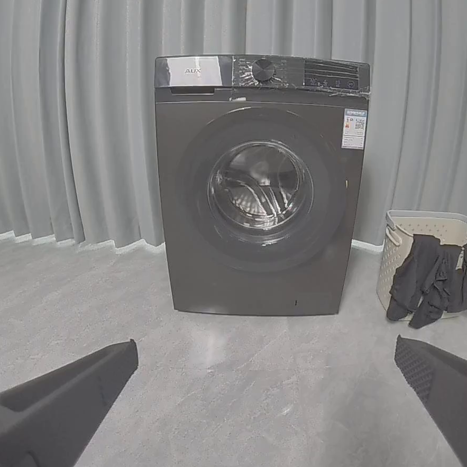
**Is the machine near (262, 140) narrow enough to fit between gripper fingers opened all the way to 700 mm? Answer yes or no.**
Yes.

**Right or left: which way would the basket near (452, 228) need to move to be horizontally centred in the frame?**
left

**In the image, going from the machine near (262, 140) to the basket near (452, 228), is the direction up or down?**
down

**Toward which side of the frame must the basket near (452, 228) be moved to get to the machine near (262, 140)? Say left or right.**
left

